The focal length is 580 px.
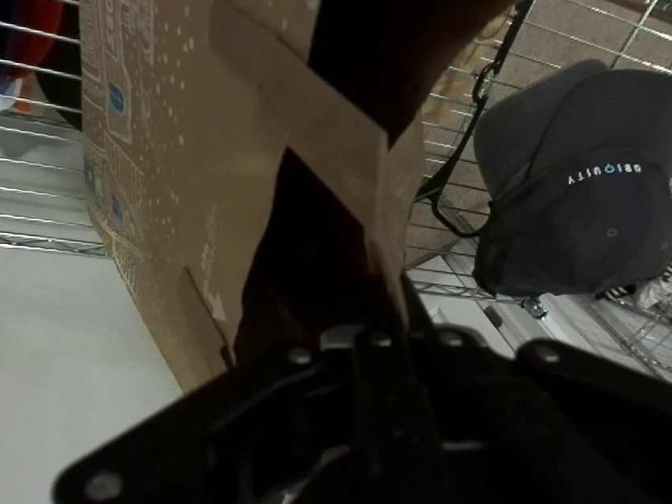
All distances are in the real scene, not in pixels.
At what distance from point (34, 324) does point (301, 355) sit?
484 mm

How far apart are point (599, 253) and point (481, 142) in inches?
6.20

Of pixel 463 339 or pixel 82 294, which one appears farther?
pixel 82 294

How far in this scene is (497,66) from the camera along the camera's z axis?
0.608 metres

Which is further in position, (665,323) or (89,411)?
(665,323)

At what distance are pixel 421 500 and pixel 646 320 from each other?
2021 millimetres

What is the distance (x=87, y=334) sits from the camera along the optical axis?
1.761 feet

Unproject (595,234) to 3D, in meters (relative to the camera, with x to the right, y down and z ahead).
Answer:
(0.236, -0.015, 0.562)

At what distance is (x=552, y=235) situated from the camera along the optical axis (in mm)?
578

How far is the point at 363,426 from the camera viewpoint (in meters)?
0.093

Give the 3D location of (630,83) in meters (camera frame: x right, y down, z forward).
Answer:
(0.264, -0.152, 0.560)

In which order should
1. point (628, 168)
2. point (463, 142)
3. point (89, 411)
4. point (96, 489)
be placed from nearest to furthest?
point (96, 489) < point (89, 411) < point (628, 168) < point (463, 142)

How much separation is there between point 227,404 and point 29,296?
51.6 centimetres

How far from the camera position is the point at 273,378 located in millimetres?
112

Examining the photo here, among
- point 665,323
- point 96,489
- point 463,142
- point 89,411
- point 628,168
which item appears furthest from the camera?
point 665,323

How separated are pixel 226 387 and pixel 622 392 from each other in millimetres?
73

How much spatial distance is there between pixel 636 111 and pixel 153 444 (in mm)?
580

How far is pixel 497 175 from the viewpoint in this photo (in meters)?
0.607

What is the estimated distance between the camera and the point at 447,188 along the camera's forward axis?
69.1 centimetres

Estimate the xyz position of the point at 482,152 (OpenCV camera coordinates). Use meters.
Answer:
(0.149, -0.102, 0.621)

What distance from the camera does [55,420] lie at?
0.461 metres

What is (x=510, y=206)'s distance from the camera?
60.0 cm
